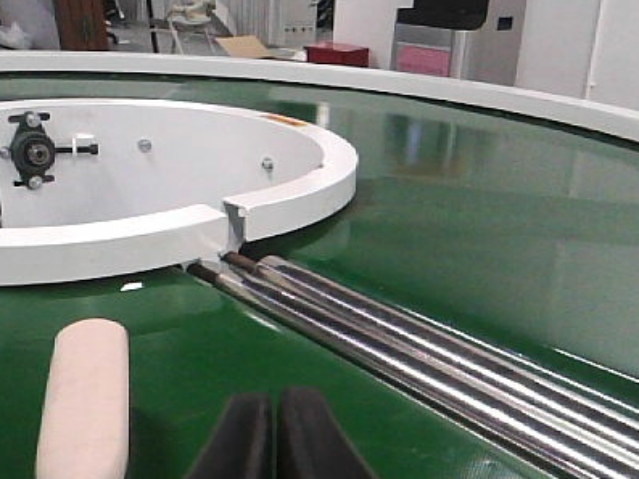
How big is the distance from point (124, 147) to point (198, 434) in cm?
75.7

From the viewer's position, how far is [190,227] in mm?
639

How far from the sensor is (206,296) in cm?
60.0

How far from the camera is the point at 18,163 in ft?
3.477

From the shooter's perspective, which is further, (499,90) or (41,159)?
(499,90)

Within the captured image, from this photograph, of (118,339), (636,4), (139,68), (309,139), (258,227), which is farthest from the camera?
(636,4)

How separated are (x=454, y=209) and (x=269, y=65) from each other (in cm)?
88.6

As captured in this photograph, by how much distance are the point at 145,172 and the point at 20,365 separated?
2.186ft

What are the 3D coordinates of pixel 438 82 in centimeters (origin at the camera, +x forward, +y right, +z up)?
(151.1, 22.1, 29.4)

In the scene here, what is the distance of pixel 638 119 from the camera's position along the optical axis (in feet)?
3.964

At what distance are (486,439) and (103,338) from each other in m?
0.215

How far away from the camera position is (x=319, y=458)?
9.4 cm

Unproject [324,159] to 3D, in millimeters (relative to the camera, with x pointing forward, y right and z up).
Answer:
(861, 5, 86)

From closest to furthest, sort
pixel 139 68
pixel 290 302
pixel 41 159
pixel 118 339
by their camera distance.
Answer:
pixel 118 339 < pixel 290 302 < pixel 41 159 < pixel 139 68

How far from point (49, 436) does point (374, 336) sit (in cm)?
27.5

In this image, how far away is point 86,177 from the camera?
1.111m

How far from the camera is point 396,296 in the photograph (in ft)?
2.079

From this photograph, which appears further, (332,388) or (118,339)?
(332,388)

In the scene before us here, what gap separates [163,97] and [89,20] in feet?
2.307

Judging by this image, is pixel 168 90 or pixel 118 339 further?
pixel 168 90

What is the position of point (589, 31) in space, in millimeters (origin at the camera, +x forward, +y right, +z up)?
(3503, 1146, 888)

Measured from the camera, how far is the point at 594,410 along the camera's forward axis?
1.583 feet

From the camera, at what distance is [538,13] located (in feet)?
11.852
